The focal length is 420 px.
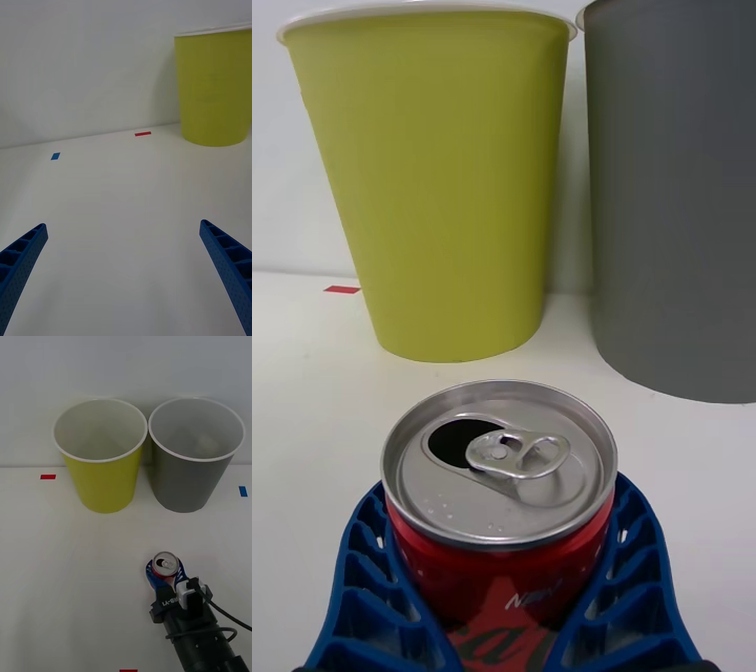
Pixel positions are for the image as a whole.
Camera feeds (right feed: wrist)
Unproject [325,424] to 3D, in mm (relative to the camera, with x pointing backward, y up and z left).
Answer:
(-268, -56, 114)

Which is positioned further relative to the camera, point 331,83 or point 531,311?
point 531,311

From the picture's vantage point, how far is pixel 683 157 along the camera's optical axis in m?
0.209

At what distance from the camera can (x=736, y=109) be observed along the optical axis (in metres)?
0.188

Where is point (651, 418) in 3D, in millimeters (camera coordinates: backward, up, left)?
(-261, -50, -96)

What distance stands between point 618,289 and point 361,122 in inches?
7.61

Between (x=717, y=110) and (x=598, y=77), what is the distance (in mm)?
78

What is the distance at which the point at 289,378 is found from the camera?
1.056ft

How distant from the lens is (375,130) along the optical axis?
0.248 metres

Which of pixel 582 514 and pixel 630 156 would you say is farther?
pixel 630 156

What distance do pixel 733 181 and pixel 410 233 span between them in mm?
194

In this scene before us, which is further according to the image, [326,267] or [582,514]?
[326,267]

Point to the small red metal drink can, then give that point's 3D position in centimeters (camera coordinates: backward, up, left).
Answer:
(501,546), at (-8.3, -4.2, 0.0)

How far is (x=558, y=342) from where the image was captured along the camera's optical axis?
1.169 feet

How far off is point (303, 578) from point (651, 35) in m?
0.292

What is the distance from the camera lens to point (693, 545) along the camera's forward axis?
7.08 inches

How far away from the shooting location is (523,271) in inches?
12.82

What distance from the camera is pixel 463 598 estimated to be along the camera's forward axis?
0.091 meters
